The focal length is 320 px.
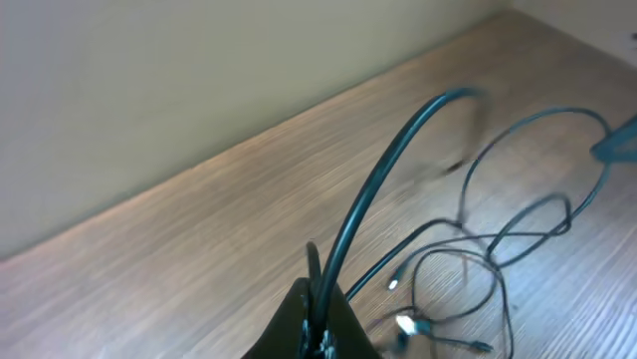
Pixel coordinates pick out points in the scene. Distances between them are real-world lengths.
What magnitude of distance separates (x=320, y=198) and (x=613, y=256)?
44.6 centimetres

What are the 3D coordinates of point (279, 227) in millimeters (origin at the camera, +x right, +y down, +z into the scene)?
(-59, 70, 477)

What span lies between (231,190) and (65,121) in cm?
22.5

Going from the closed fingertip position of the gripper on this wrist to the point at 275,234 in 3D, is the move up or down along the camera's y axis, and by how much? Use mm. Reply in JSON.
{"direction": "down", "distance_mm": 45}

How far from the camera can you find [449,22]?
0.75 m

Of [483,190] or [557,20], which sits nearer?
[483,190]

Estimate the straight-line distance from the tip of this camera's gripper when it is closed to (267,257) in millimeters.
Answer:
369

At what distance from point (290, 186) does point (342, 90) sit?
263mm

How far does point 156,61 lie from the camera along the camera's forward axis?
0.39 metres

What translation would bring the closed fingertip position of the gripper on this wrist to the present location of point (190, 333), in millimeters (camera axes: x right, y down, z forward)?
(-155, 152, 294)

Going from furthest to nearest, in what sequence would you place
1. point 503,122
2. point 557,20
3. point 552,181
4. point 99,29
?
point 557,20 > point 503,122 > point 552,181 > point 99,29

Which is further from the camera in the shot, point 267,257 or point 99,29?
point 267,257

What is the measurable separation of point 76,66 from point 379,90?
508mm

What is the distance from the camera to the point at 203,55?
422 mm

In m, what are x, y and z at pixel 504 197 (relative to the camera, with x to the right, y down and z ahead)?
(0.304, 0.029, 0.527)

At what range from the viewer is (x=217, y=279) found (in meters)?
0.43

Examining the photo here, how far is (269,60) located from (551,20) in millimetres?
826

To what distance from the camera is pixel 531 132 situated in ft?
2.03

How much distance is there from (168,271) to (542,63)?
893 mm

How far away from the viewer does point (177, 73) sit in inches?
16.35

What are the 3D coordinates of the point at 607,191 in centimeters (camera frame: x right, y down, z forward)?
(49.2, 2.0, 54.4)

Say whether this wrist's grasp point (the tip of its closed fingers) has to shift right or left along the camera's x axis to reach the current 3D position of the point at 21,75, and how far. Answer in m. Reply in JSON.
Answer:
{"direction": "left", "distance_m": 0.291}

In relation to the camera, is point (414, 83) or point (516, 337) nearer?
point (516, 337)

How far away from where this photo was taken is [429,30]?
0.72 metres

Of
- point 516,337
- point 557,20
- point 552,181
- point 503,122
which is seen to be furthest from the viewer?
point 557,20

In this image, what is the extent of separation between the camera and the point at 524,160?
57.6 cm

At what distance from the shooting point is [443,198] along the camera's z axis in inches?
20.45
